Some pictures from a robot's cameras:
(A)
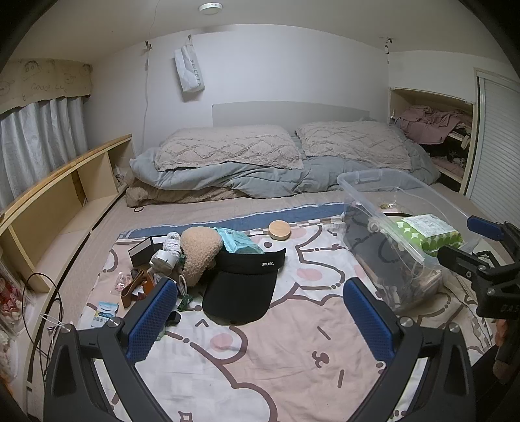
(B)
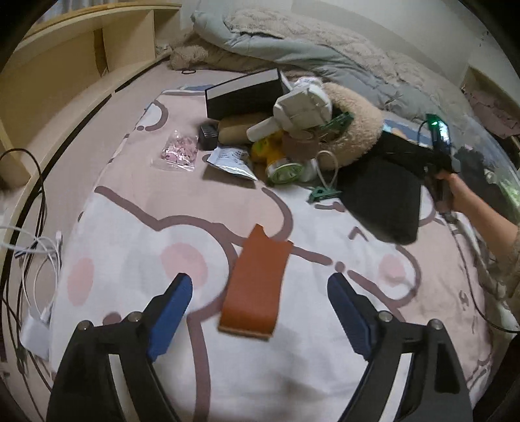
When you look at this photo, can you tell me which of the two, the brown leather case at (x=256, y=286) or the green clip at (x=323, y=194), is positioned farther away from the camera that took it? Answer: green clip
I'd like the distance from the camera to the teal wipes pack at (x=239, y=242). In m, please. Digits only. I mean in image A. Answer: 0.499
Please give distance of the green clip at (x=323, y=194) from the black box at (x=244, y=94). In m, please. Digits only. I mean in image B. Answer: 0.168
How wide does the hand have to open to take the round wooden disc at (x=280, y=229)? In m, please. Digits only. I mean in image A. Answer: 0.069
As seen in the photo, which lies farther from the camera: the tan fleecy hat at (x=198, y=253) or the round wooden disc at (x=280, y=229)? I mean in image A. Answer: round wooden disc
